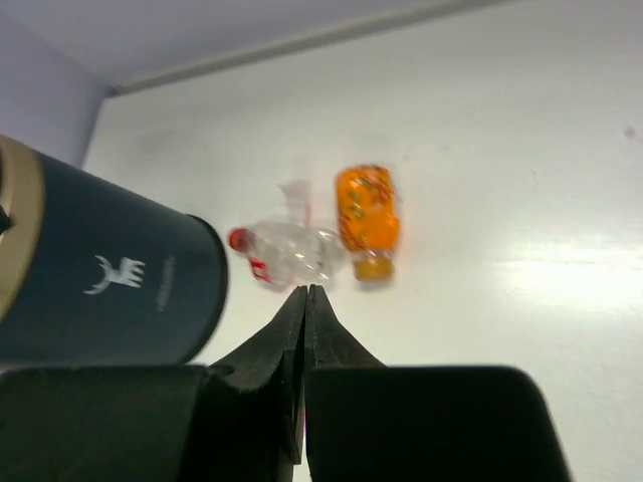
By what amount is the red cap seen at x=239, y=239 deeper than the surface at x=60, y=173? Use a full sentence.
The red cap seen at x=239, y=239 is more remote from the camera than the surface at x=60, y=173 by 14.0 cm.
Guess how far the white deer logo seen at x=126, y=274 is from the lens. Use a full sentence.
The camera sees the white deer logo seen at x=126, y=274 at a depth of 39.6 cm.
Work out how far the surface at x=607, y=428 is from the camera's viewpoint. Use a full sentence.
Seen from the camera, the surface at x=607, y=428 lies at a depth of 31.1 cm.
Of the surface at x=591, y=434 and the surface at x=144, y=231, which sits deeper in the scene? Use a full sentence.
From the camera's viewpoint, the farther of the surface at x=591, y=434 and the surface at x=144, y=231 is the surface at x=144, y=231.
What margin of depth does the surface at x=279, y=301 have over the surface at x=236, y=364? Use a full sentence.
Relative to the surface at x=236, y=364, the surface at x=279, y=301 is further back by 40.3 cm.
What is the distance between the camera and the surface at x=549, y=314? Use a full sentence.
The estimated depth of the surface at x=549, y=314 from the camera is 35.1 cm.
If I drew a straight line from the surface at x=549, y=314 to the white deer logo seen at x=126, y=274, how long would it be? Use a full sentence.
The distance from the surface at x=549, y=314 to the white deer logo seen at x=126, y=274 is 40.2 cm.
